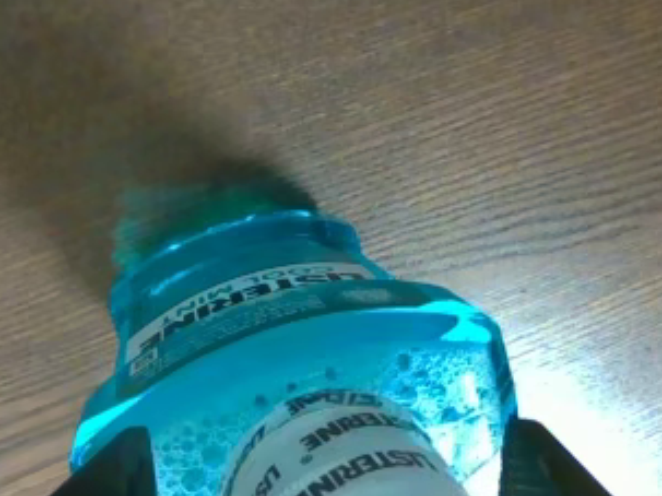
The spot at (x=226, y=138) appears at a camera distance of 23 centimeters.
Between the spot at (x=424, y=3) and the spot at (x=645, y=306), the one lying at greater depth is the spot at (x=645, y=306).
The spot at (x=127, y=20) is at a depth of 22 centimeters.
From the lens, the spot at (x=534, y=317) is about 27 centimeters away.
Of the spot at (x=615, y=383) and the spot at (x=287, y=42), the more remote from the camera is the spot at (x=615, y=383).
